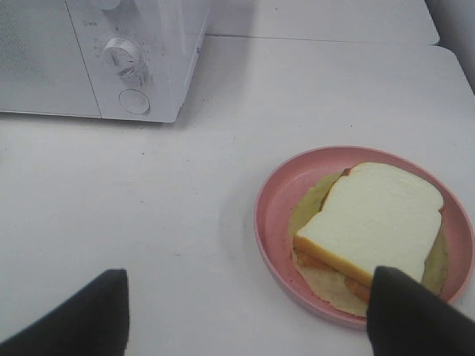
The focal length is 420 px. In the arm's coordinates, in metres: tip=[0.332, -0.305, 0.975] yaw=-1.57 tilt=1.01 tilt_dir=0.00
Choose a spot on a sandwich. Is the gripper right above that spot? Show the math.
Sandwich: pixel (373, 221)
Spot straight below the gripper: below the picture
Gap right in the picture ≈ 0.119 m
Gap up in the picture ≈ 0.159 m
Picture right, in the arm's axes = (cos(yaw), sin(yaw)) = (cos(-1.57), sin(-1.57)) = (0.001, -1.000)
Picture up, in the arm's axes = (-sin(yaw), cos(yaw)) = (1.000, 0.001)
Move = gap right · picture right + gap up · picture up = 0.119 · (0.001, -1.000) + 0.159 · (1.000, 0.001) = (0.159, -0.119) m
New position = tip + move = (0.332, -0.305) + (0.159, -0.119) = (0.491, -0.424) m
Length of the move = √(0.159² + (-0.119)²) = 0.199 m
Lined up (within 0.02 m)? 0.199 ≥ 0.02, so no
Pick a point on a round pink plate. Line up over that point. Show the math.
Round pink plate: pixel (275, 192)
Spot straight below the gripper: below the picture
Gap right in the picture ≈ 0.036 m
Gap up in the picture ≈ 0.220 m
Picture right, in the arm's axes = (cos(yaw), sin(yaw)) = (cos(-1.57), sin(-1.57)) = (0.001, -1.000)
Picture up, in the arm's axes = (-sin(yaw), cos(yaw)) = (1.000, 0.001)
Move = gap right · picture right + gap up · picture up = 0.036 · (0.001, -1.000) + 0.220 · (1.000, 0.001) = (0.220, -0.036) m
New position = tip + move = (0.332, -0.305) + (0.220, -0.036) = (0.552, -0.341) m
Length of the move = √(0.220² + (-0.036)²) = 0.223 m
Lined up to begin with (within 0.02 m)? 0.223 ≥ 0.02, so no
